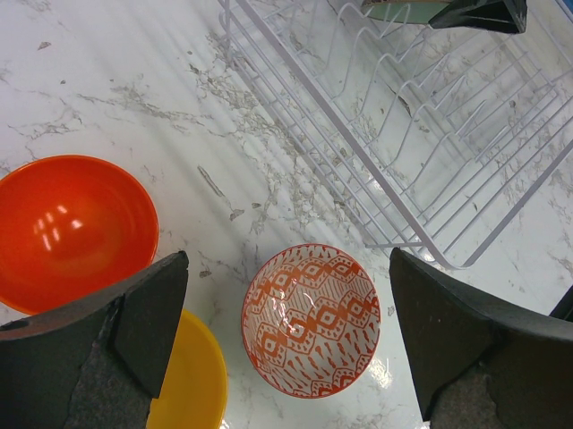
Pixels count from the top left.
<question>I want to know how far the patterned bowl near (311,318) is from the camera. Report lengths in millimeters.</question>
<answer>321</answer>
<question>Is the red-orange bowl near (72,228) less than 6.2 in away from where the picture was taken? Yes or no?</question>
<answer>No</answer>
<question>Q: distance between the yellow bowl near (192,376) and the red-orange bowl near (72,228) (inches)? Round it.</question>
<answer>6</answer>
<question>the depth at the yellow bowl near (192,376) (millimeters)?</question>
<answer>253</answer>
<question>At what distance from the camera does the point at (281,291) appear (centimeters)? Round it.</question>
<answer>32</answer>
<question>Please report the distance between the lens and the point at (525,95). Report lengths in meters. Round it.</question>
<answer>0.48</answer>
